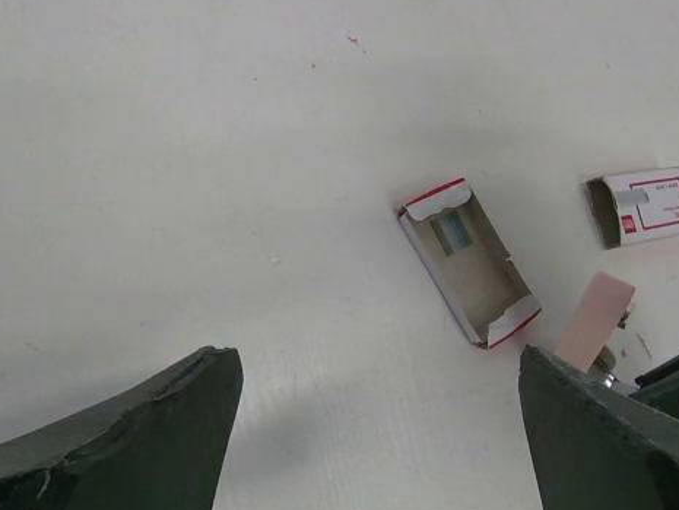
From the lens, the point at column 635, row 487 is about eight centimetres away.
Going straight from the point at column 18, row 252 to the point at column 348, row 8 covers nineteen centimetres.
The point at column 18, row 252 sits twenty centimetres from the camera.
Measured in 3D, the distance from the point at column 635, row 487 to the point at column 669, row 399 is sixteen centimetres.
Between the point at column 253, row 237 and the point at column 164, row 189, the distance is four centimetres.
